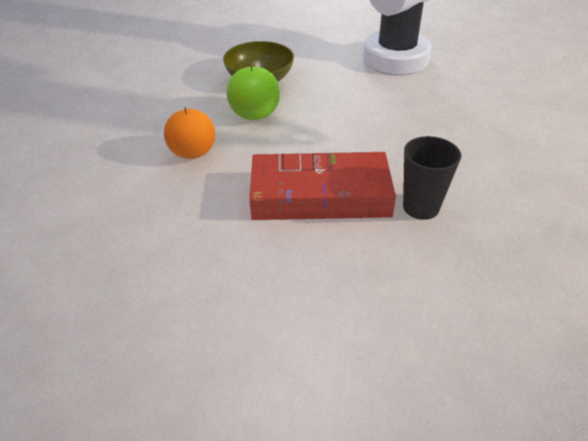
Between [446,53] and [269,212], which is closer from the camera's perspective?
[269,212]

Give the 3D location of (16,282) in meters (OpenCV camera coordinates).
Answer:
(-0.315, 0.070, 0.603)

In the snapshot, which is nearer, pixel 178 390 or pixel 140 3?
pixel 178 390

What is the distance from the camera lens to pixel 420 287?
59.0 centimetres

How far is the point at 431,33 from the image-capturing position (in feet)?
3.450

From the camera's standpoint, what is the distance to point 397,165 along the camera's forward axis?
2.460 feet

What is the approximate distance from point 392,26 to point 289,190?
1.368 ft

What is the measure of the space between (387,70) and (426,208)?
370mm

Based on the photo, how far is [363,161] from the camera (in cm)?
69.7

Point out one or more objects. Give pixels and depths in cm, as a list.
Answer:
- bowl [260,57]: 95.2 cm

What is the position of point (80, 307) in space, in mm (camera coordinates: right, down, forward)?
(-232, 94, 577)

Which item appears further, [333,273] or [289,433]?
[333,273]

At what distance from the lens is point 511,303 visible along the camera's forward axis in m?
0.573

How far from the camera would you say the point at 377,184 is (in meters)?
0.662

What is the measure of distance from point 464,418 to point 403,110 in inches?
20.20

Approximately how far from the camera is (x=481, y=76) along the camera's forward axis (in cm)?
92.6

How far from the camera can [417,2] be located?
86.6cm

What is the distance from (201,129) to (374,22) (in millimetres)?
547
